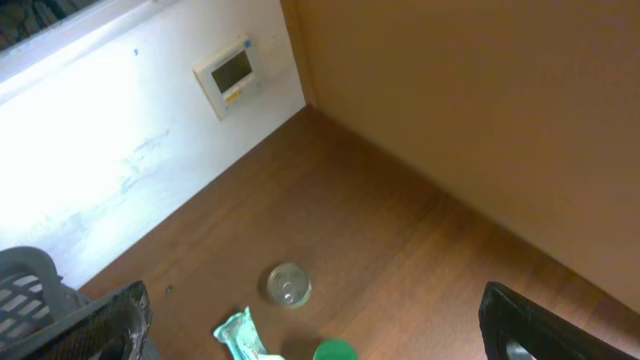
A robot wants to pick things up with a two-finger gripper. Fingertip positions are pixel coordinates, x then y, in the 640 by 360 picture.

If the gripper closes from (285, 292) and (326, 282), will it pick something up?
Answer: No

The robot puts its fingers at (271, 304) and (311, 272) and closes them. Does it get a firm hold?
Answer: Yes

